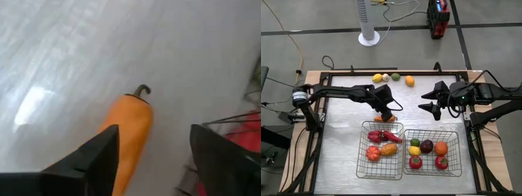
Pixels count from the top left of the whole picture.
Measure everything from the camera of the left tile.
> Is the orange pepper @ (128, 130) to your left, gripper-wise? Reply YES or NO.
YES
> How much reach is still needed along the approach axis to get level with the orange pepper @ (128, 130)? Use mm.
around 43 millimeters
